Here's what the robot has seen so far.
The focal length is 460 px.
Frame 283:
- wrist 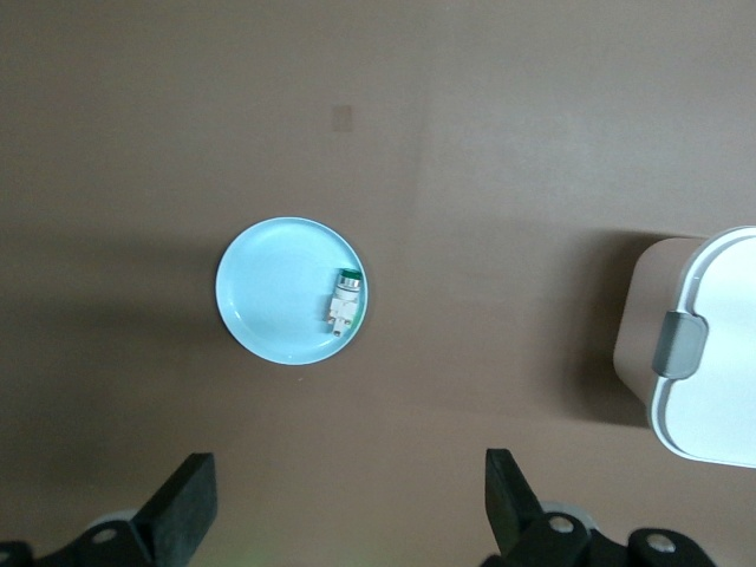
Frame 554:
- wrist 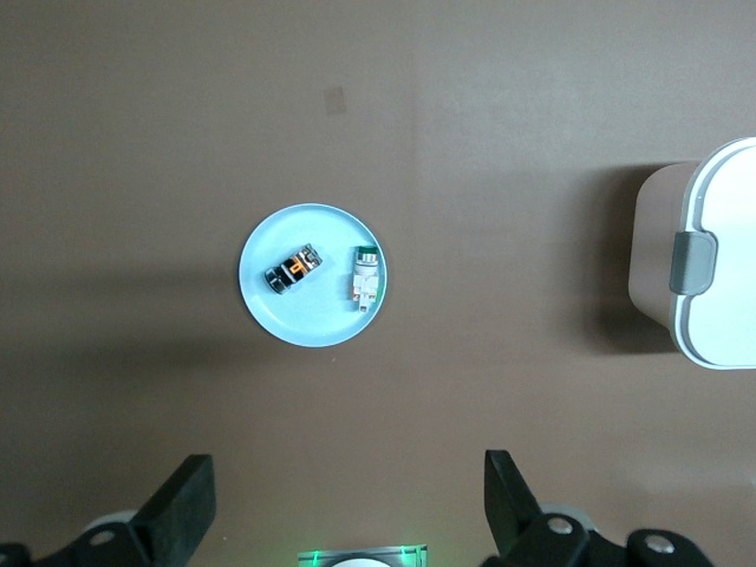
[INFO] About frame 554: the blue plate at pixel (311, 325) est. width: 0.187 m
